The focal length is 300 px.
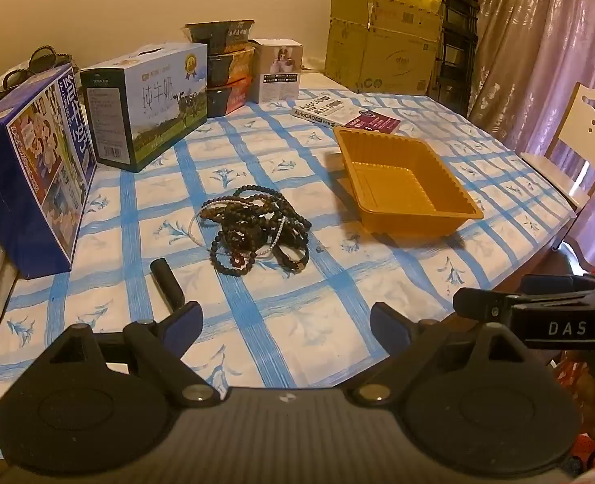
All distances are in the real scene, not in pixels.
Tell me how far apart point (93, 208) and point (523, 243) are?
0.806 meters

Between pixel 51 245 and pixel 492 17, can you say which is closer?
pixel 51 245

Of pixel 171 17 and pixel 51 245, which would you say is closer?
pixel 51 245

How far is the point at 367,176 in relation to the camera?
0.562 metres

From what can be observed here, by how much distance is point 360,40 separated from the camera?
0.907 meters

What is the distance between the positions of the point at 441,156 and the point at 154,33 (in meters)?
1.205

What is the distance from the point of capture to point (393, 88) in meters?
1.075

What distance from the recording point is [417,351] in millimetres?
76

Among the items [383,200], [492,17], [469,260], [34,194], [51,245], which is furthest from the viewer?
[492,17]

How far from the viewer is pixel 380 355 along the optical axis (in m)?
0.312

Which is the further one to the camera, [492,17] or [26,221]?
[492,17]

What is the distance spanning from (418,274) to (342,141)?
315 mm

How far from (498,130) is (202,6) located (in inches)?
75.29

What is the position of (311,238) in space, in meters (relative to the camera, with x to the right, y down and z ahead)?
(0.020, -0.005, 0.425)

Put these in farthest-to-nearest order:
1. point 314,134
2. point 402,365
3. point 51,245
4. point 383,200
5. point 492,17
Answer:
1. point 492,17
2. point 314,134
3. point 383,200
4. point 51,245
5. point 402,365

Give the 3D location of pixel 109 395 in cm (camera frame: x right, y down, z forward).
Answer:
(-4.2, 3.5, 5.2)

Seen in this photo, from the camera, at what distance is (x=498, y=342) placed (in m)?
0.075

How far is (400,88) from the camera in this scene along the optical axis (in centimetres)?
109.1

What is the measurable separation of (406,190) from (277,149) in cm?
27.5

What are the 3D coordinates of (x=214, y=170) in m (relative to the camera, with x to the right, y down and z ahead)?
(-0.150, -0.129, 0.523)

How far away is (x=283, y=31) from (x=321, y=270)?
1.325 metres

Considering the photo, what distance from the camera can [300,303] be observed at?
0.343 meters

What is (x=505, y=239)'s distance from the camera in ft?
1.603
